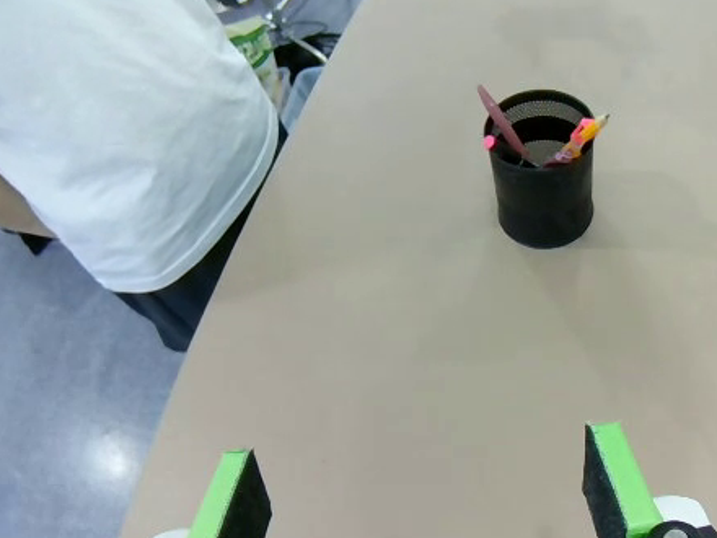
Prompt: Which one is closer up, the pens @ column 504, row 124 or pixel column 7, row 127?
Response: The pens @ column 504, row 124

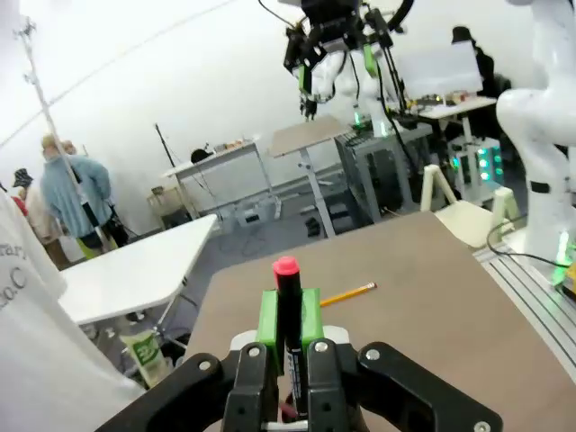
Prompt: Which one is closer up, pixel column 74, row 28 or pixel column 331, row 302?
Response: Pixel column 331, row 302

